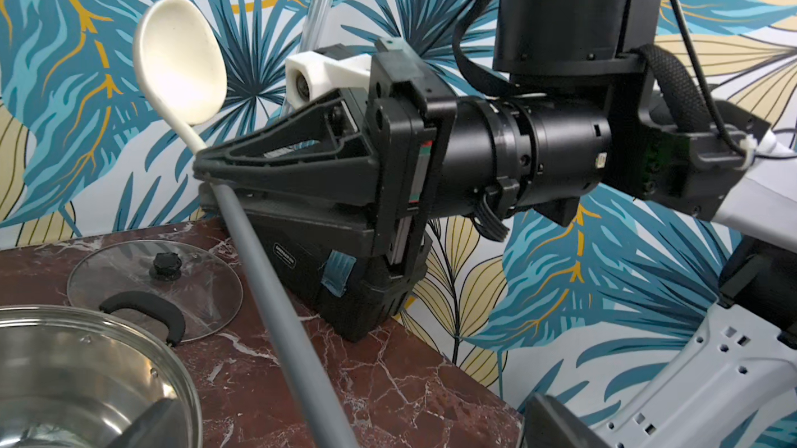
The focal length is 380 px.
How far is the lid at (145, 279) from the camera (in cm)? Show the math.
Physical span ≈ 24.9 cm
Endpoints: (83, 259), (237, 310)
Apparent span = √((237 − 83)² + (310 − 259)²) = 162 px
Depth = focal length × physical span ÷ apparent span = 380 × 24.9 ÷ 162 = 58.4 cm
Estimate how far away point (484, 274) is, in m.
0.717
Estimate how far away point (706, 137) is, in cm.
19.0
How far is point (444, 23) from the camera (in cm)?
72.5
